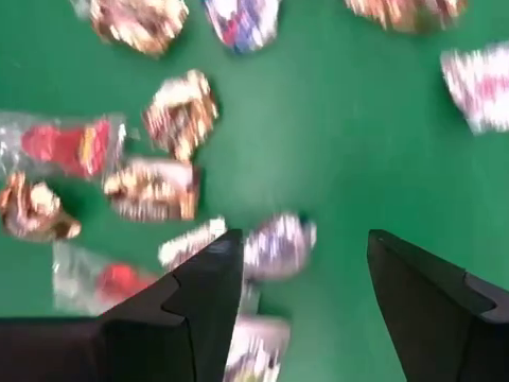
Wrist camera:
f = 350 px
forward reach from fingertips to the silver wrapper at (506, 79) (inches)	3
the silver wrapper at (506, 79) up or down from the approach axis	up
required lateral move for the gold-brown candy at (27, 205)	left
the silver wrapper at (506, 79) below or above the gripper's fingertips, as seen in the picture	above
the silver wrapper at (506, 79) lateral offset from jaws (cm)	9 right
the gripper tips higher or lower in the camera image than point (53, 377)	higher
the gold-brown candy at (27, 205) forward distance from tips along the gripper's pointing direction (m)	0.06
